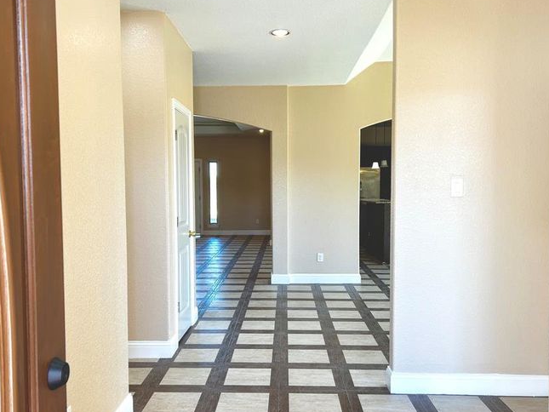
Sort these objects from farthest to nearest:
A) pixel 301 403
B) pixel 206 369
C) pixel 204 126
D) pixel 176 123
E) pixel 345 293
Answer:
pixel 204 126
pixel 345 293
pixel 176 123
pixel 206 369
pixel 301 403

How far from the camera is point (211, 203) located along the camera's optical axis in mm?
13167

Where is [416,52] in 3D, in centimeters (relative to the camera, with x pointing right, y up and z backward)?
(88, 96, -292)

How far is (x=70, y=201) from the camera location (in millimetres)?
1908

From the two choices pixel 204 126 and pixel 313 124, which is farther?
pixel 204 126

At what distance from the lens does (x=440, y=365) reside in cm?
303

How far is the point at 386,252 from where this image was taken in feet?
25.9

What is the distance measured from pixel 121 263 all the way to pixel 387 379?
6.33 ft

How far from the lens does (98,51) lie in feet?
7.35

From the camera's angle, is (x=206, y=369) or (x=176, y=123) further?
(x=176, y=123)

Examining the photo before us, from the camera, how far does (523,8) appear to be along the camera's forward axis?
2900 millimetres

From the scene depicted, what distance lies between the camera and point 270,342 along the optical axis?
4050 millimetres

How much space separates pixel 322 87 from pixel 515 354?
426 cm

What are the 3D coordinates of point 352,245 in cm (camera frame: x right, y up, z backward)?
(109, -55, -646)

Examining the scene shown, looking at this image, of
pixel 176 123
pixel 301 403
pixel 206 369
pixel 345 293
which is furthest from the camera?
pixel 345 293

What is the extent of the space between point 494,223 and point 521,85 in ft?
2.85

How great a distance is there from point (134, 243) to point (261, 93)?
128 inches

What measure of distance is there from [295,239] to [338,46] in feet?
9.31

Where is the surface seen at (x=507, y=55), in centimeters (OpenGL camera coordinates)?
(144, 93, -291)

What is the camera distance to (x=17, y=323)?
718 mm

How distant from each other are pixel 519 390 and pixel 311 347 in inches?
61.8

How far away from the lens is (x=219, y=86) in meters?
6.14

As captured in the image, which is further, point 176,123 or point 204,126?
point 204,126
